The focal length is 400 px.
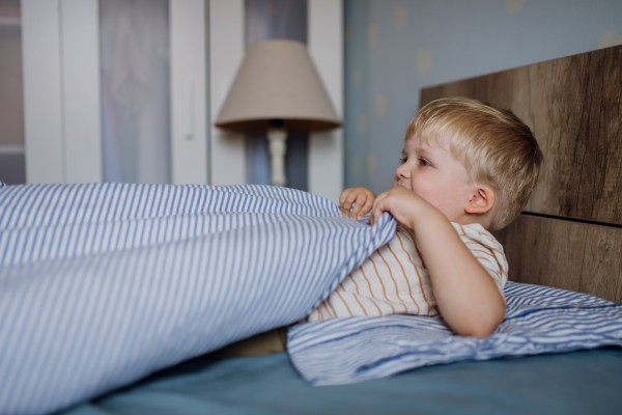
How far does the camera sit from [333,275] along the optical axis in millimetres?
491

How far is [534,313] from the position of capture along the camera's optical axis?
1.93 ft

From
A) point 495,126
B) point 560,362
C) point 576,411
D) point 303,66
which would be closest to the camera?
point 576,411

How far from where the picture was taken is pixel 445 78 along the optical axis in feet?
4.34

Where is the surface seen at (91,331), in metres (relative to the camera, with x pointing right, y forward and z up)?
(-0.19, 0.35, -0.11)

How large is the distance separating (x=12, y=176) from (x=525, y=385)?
6.71 feet

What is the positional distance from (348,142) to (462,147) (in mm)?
1366

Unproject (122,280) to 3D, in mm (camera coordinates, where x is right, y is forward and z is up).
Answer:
(-175, 369, -68)

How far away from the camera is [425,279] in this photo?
0.61 m

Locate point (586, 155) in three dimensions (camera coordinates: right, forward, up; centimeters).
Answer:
(53, 76, 10)

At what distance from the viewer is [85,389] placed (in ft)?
1.13

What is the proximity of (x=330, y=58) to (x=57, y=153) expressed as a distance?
1296 mm

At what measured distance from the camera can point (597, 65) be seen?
2.43 feet

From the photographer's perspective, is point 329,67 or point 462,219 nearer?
point 462,219

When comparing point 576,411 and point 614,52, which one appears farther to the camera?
point 614,52

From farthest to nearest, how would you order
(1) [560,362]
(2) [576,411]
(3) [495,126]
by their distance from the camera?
(3) [495,126] → (1) [560,362] → (2) [576,411]

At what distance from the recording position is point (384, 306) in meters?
0.56

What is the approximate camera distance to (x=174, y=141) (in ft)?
6.04

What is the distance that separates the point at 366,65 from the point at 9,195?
1.61m

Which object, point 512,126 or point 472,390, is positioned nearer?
point 472,390

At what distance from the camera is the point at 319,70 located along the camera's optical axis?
184cm

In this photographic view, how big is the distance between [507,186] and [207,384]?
0.60 meters

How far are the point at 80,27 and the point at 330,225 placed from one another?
1.80 metres
